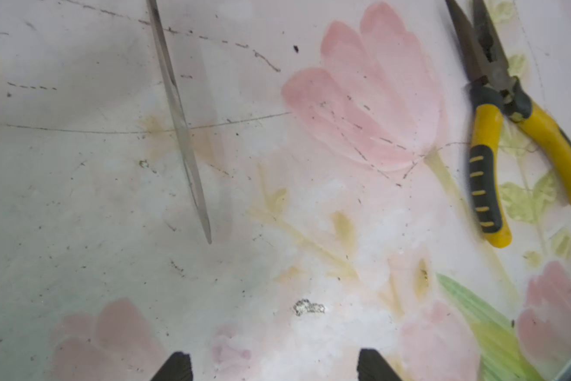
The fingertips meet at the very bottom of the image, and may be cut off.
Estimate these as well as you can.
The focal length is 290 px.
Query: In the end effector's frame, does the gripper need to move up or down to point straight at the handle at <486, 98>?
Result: up
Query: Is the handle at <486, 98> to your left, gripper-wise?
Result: no
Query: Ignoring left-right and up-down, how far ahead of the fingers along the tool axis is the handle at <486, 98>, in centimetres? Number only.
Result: 13.7
